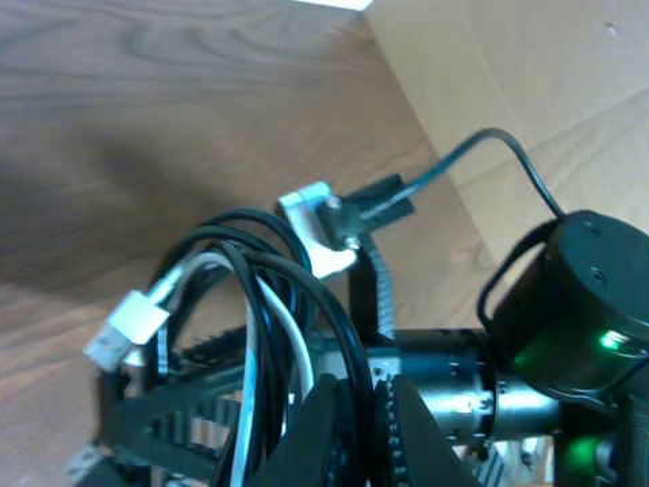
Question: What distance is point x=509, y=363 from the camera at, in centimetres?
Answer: The camera is 18.6 centimetres from point x=509, y=363.

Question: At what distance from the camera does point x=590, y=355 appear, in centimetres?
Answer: It's about 15.2 centimetres away.

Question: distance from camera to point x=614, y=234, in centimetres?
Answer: Somewhere near 16.9 centimetres.

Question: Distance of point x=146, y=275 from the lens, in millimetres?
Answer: 401 millimetres or so.

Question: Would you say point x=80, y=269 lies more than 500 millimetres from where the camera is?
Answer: no

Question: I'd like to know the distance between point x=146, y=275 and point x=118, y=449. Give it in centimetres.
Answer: It's about 25.5 centimetres.

